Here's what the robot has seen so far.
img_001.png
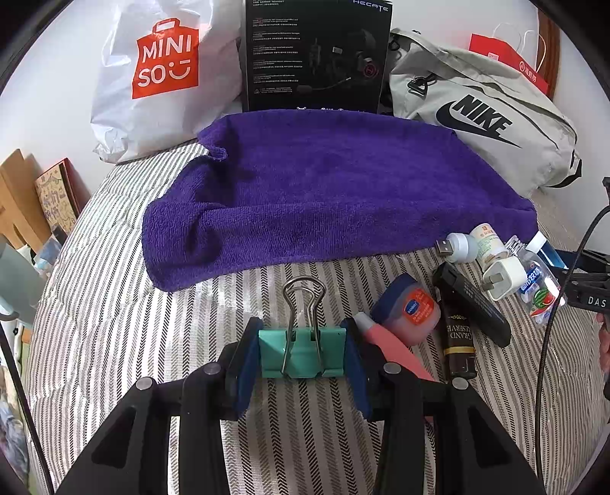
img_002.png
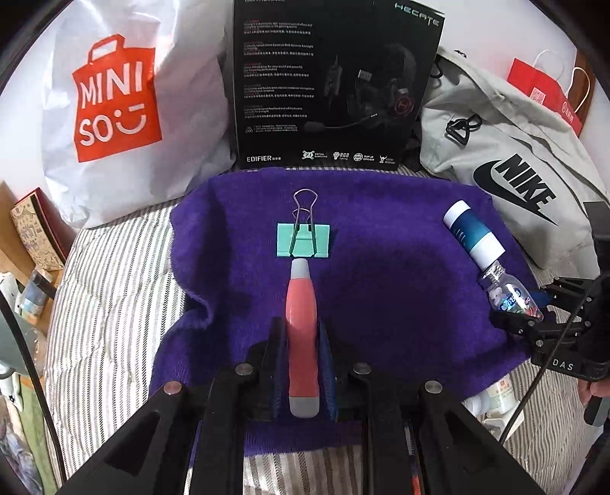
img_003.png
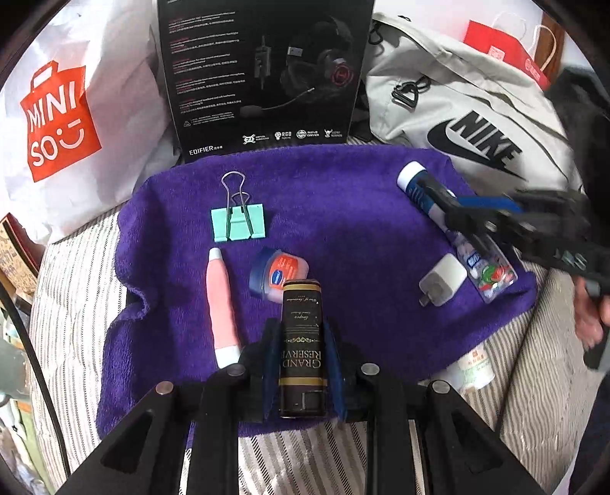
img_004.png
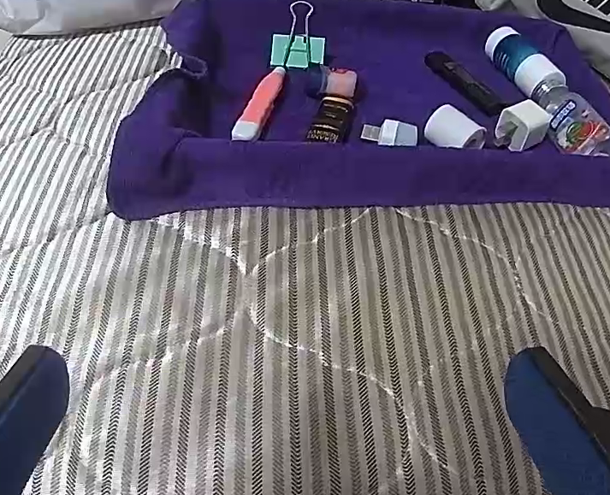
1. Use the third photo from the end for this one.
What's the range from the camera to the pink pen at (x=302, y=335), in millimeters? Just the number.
112
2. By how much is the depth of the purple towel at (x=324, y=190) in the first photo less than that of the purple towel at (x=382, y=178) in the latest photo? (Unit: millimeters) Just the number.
102
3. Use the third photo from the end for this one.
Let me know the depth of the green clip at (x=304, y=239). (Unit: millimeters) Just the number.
183
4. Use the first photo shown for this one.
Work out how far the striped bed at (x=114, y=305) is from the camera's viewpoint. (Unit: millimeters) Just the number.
127
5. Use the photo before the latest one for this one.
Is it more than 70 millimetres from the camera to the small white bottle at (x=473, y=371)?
Yes.
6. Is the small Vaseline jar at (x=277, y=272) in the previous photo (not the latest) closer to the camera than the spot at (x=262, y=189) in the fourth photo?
Yes.
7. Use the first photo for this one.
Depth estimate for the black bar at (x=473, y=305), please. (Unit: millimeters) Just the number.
112
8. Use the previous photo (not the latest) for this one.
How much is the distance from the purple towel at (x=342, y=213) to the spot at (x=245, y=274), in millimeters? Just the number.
102
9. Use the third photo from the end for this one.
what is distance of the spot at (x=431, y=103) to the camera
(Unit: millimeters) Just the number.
210
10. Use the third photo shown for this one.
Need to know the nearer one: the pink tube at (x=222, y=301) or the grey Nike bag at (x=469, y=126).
pink tube
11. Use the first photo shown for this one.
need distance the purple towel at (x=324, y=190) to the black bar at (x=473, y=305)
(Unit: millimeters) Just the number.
146
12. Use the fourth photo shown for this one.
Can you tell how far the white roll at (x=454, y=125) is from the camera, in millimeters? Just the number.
319
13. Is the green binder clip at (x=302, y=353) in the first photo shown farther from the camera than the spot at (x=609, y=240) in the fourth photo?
No.
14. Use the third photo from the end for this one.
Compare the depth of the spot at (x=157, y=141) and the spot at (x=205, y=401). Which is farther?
spot at (x=157, y=141)
